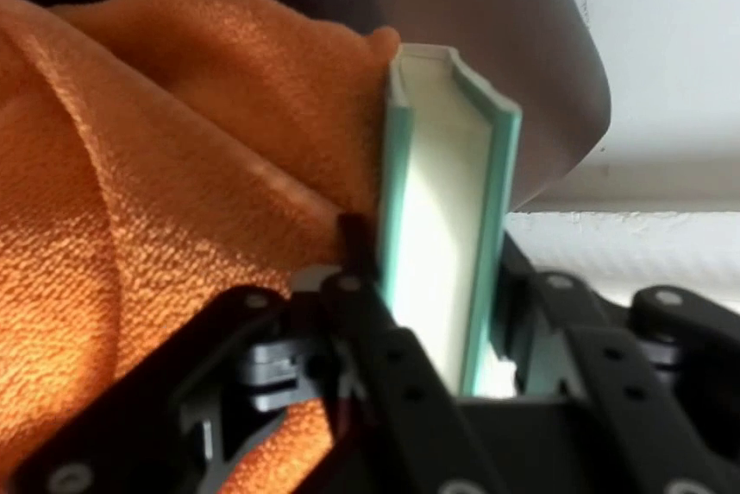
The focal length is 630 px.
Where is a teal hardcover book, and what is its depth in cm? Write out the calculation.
Position in the image: (442, 175)
Edge pixels: (379, 218), (504, 222)
Size in pixels = √((504 − 379)² + (222 − 218)²) = 125 px
Physical size ≈ 2.7 cm
Depth = focal length × physical size ÷ size in pixels = 630 × 2.7 ÷ 125 = 13.6 cm
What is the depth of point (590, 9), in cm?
65.2
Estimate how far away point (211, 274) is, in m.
0.143
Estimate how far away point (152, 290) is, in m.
0.138
